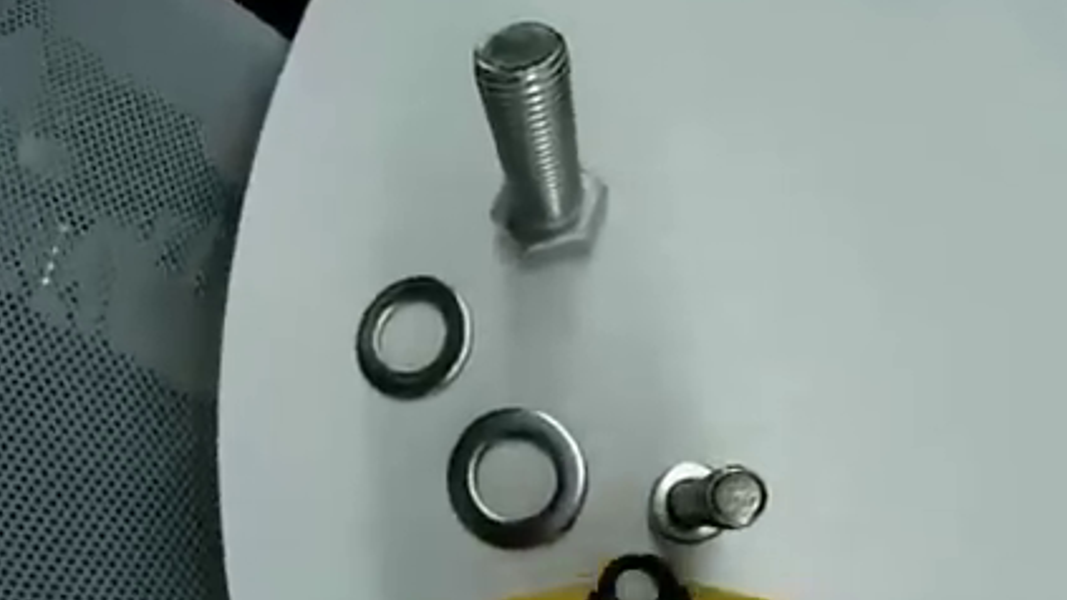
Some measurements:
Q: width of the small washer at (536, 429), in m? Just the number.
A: 0.037
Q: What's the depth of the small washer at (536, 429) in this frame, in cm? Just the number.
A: 13.9
